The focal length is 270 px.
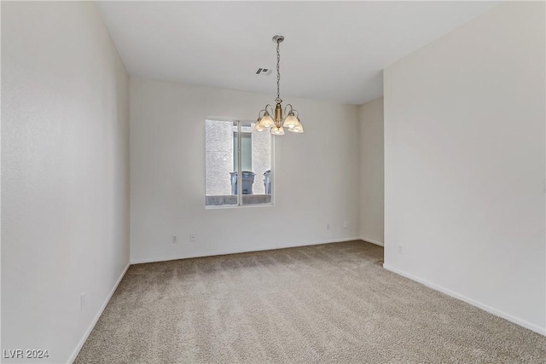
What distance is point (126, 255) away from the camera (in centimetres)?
384

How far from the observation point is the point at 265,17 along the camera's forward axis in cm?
256

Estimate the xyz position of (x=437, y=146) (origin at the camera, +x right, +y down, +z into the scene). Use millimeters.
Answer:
(1851, -404, 3035)

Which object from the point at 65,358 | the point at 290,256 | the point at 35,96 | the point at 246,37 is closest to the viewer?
the point at 35,96

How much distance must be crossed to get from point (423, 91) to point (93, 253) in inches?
150

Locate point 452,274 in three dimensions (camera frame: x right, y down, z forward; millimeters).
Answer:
(1931, 1000, 2895)

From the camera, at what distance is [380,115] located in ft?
16.8

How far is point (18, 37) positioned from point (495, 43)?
11.5 feet

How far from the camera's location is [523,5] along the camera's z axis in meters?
2.27

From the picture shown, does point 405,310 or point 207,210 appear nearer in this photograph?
point 405,310

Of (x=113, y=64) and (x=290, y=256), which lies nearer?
(x=113, y=64)

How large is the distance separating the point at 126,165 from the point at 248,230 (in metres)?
2.19

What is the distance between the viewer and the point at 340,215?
18.0 feet

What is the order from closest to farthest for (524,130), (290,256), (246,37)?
1. (524,130)
2. (246,37)
3. (290,256)

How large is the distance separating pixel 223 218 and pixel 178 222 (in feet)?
2.39

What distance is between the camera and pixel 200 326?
231 cm

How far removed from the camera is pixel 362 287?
3.13 m

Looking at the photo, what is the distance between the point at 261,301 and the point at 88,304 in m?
1.52

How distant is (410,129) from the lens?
338cm

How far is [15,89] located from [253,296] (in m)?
2.56

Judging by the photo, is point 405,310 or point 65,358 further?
point 405,310

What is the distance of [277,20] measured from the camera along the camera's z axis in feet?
8.54

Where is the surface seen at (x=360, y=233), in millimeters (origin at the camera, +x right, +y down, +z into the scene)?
(1847, 1081, 5688)
